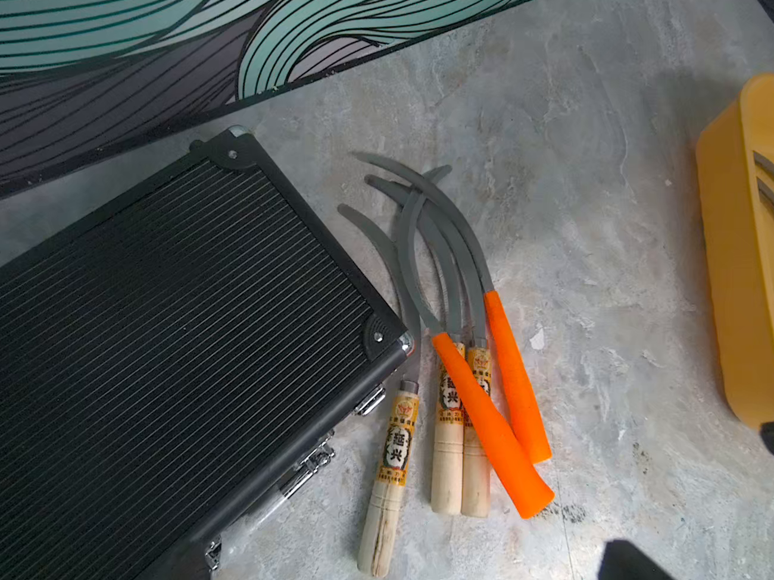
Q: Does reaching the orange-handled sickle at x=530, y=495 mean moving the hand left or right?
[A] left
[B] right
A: [B]
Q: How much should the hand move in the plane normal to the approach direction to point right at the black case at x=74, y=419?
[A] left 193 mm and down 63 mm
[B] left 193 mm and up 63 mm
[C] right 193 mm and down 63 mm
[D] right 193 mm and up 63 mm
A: [A]
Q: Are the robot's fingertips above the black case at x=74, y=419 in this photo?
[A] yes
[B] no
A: [B]
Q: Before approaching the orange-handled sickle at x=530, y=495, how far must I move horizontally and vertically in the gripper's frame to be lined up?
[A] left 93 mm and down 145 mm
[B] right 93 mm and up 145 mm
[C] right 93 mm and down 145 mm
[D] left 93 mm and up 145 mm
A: [C]
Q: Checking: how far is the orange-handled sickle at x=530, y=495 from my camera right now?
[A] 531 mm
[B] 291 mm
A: [B]
